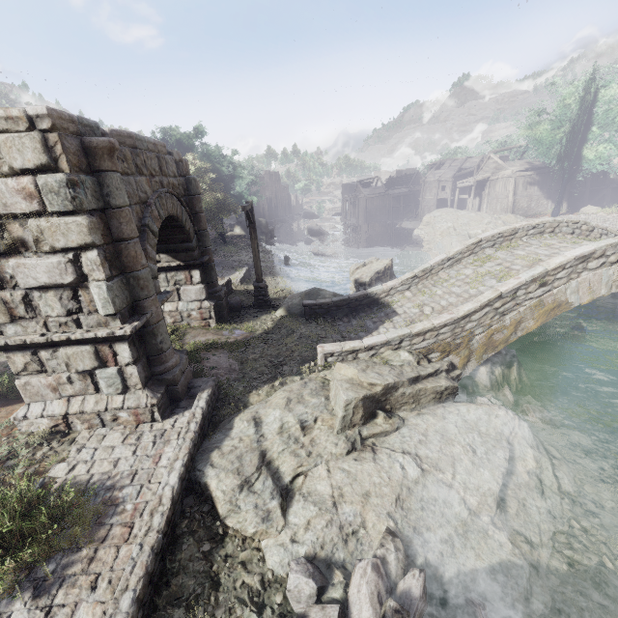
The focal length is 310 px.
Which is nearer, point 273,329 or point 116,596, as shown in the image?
point 116,596

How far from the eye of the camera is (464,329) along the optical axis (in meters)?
9.43

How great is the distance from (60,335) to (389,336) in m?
7.90

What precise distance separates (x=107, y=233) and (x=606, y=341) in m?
18.1

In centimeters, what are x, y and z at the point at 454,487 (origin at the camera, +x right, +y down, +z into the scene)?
(301, 369, 639)

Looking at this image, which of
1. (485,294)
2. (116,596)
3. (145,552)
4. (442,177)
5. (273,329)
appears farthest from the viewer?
(442,177)

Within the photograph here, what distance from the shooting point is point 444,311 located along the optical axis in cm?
1063

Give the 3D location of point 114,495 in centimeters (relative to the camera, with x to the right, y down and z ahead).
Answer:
(-334, 321, 530)

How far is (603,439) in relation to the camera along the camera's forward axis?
8547 mm

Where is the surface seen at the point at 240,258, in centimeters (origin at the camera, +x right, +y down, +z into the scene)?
(-638, -475, 2894)

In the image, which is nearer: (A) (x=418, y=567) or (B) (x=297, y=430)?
(A) (x=418, y=567)

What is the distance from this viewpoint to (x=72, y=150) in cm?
520

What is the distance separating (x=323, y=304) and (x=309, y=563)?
28.9 feet

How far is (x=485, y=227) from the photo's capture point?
27.4m

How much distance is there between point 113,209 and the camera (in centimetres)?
599

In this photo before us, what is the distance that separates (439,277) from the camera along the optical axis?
12562 mm

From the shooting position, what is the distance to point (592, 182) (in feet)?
123

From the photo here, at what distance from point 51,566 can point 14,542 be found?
63cm

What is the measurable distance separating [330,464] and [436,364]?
15.3 feet

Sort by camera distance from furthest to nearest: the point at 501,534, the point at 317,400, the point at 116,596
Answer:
1. the point at 317,400
2. the point at 501,534
3. the point at 116,596

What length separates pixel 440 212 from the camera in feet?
135

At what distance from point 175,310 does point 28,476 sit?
22.4ft

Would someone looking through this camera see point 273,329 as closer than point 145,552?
No
